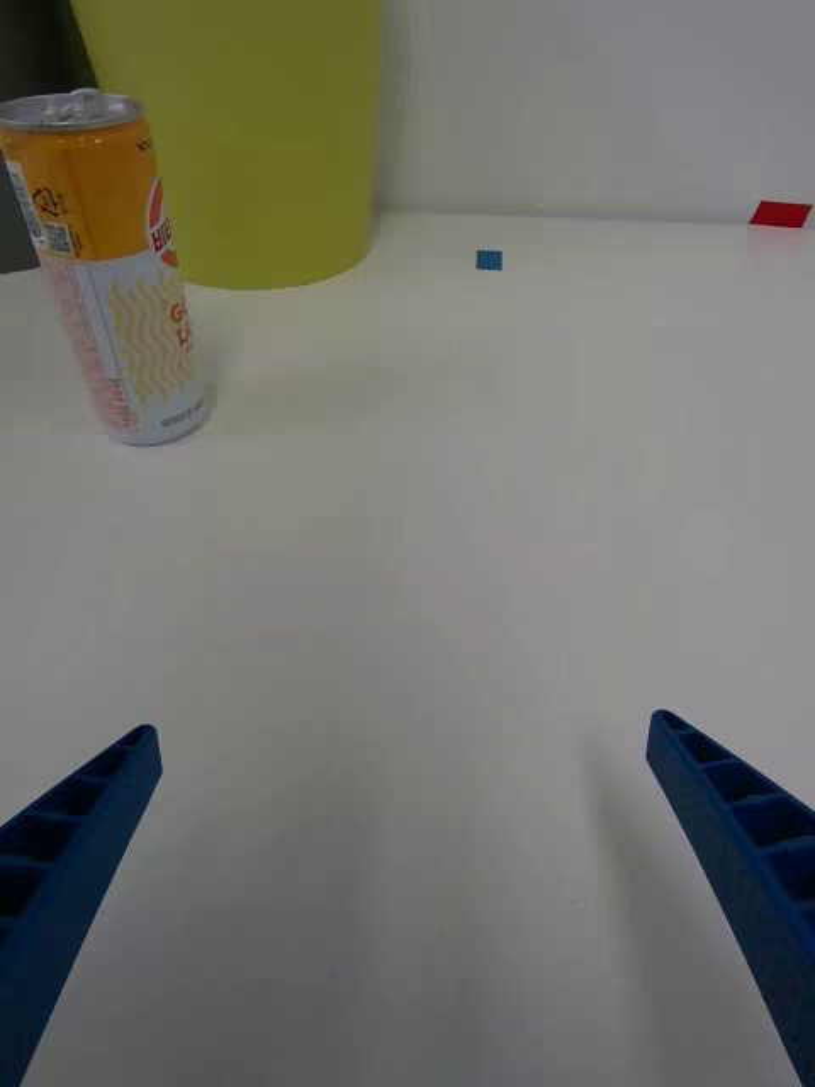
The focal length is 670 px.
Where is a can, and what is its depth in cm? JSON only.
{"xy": [89, 187], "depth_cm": 23.5}
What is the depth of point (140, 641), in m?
0.232
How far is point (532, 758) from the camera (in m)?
0.202
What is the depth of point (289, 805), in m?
0.190
